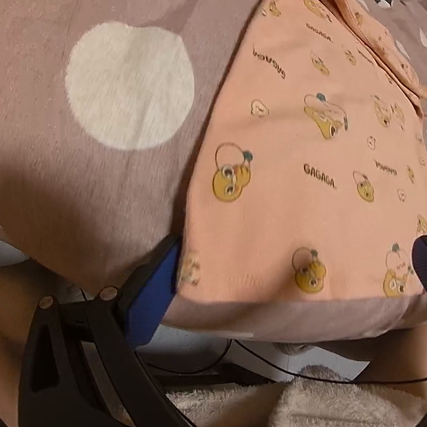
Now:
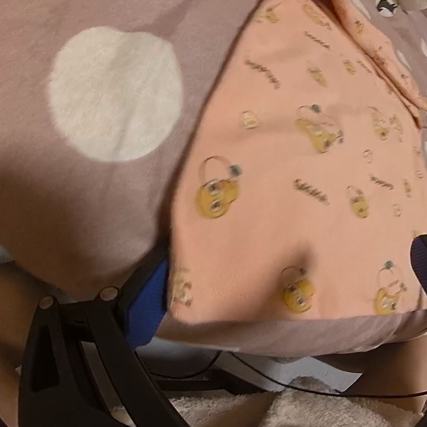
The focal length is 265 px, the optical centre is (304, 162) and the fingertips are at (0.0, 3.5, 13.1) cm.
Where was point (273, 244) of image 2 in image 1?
[285, 226]
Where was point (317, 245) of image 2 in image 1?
[326, 227]
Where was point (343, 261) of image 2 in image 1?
[352, 243]
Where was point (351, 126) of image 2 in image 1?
[355, 113]
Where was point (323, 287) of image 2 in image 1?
[333, 268]
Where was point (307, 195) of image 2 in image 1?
[316, 179]
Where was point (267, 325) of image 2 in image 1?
[281, 307]
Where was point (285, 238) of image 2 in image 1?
[295, 221]
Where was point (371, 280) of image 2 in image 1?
[379, 262]
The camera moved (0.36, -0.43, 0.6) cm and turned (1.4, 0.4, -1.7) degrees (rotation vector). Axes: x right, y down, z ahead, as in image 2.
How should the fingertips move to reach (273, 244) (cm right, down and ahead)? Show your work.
Same point in image 1: (285, 226)
Lens distortion: small
Without the rotation = (285, 226) rotated by (-1.4, -0.4, 1.7) degrees = (281, 232)
Shift in y = 232 − 244 = -12 px
Pixels from centre = 232 − 162 = 70 px
Depth = (focal length × move down − pixels from centre × move ahead) ÷ shift = (265 × (-0.43) − 70 × 0.6) ÷ (-12) = (-113.95 − 42) ÷ (-12) = -155.95 ÷ (-12) = 13.0 cm
Right of the camera ≈ -1.6 cm
Down from the camera ≈ 4.2 cm
From the fingertips = (right, down, depth) − fingertips = (-1.6, 4.2, 13.0) − (0.0, 3.5, 13.1) = (-1.6, 0.7, -0.1) cm
Would closing now pinch that exact spot? yes
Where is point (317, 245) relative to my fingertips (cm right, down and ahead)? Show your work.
Same point in image 1: (326, 227)
Lens distortion: small
Without the rotation = (326, 227) rotated by (-1.4, -0.4, 1.7) degrees = (322, 234)
Shift in y = 234 − 245 = -11 px
Pixels from centre = 234 − 162 = 72 px
Depth = (focal length × move down − pixels from centre × move ahead) ÷ shift = (265 × (-0.43) − 72 × 0.6) ÷ (-11) = (-113.95 − 43.2) ÷ (-11) = -157.15 ÷ (-11) = 14.3 cm
Right of the camera = (x − centre x) × depth ÷ focal length = (317 − 304) × 14.3 ÷ 265 = 0.7 cm
Down from the camera = (y − centre y) × depth ÷ focal length = (245 − 162) × 14.3 ÷ 265 = 4.5 cm
From the fingertips = (right, down, depth) − fingertips = (0.7, 4.5, 14.3) − (0.0, 3.5, 13.1) = (0.7, 1.0, 1.2) cm
Would closing now pinch that exact spot? maybe
